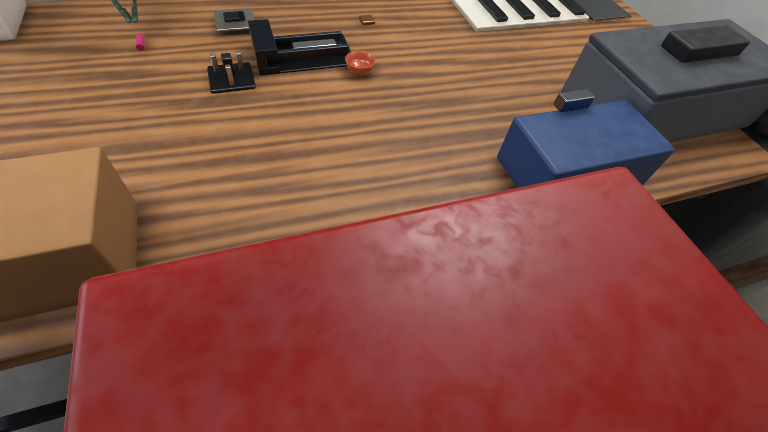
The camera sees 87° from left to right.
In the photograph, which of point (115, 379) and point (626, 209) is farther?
point (626, 209)

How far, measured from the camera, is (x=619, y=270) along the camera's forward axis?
1.874 ft

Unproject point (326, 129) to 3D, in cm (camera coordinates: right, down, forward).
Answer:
(-17.5, -26.3, 122.5)

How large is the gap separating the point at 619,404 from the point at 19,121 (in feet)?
5.024

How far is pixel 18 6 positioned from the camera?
1394mm

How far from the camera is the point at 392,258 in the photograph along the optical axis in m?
0.548

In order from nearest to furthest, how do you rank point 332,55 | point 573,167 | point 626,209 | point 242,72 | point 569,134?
point 626,209
point 573,167
point 569,134
point 242,72
point 332,55

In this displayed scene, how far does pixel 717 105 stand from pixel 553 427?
1.291m

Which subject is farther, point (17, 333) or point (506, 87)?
point (506, 87)

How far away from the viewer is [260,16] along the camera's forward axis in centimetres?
156.9

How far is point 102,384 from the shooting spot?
425mm

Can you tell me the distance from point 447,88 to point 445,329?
1.091 m

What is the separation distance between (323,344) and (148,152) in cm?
91.6

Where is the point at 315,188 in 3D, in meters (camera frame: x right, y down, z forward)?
(-0.184, -0.074, 1.085)

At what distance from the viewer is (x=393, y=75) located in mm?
1421

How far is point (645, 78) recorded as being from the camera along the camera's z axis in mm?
1135

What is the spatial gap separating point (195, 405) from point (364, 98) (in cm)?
109.0

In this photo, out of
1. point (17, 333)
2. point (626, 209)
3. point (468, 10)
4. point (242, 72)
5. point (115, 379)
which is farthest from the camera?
point (468, 10)

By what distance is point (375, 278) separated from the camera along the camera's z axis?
1.732 feet

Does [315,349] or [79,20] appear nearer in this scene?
[315,349]

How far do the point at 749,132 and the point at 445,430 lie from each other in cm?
165.3

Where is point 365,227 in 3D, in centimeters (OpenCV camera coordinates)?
(-2.6, 1.6, 57.5)

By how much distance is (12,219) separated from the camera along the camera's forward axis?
721 mm
